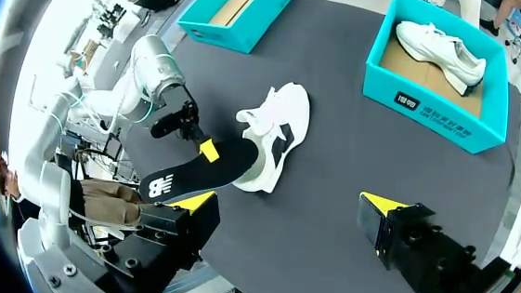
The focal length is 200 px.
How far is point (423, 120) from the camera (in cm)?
39.0
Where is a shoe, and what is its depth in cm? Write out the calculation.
Location: (284, 114)
Opposite edges: (269, 192), (274, 91)
Apparent span = √((274 − 269)² + (192 − 91)²) = 101 px
True span ≈ 24.5 cm
Depth = focal length × true span / apparent span = 200 × 24.5 / 101 = 48.5 cm
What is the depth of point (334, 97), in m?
0.500
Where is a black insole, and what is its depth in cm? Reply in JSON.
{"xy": [176, 183], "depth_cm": 30.2}
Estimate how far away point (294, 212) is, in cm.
44.3
